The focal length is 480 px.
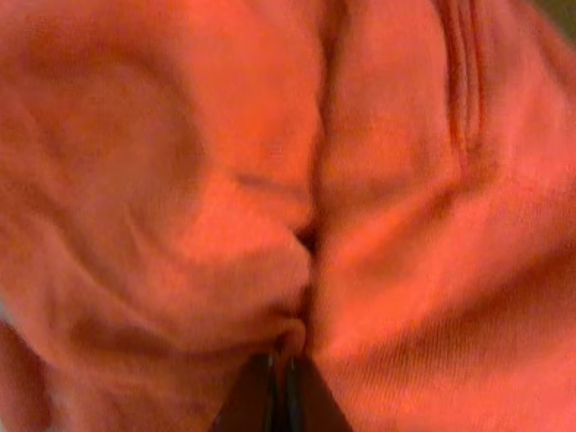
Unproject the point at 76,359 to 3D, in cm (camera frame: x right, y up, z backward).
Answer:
(-4.7, -3.2, -10.6)

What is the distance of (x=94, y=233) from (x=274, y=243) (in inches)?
1.69

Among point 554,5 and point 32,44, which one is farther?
point 554,5

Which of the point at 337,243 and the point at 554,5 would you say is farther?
the point at 554,5

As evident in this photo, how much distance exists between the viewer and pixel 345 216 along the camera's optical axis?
0.375 feet

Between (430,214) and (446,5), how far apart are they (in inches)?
2.33

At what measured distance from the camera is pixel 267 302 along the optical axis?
0.107m

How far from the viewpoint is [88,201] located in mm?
114

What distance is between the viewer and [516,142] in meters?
0.122

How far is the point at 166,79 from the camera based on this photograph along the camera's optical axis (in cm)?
11.9

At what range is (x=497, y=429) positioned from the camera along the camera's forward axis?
10.7 cm

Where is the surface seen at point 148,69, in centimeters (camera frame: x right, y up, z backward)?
(-3.6, 3.8, -12.1)

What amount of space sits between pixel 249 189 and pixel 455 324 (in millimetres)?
57

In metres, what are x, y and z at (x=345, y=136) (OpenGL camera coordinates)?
(0.014, 0.020, -0.120)

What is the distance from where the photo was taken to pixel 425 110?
121 mm

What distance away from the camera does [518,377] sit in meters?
0.108

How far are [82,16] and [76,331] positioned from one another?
8.4cm

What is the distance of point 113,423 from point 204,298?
1.34 inches

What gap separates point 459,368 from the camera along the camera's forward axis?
0.108 m

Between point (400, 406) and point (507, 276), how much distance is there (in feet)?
0.134

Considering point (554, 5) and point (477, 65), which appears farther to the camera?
point (554, 5)
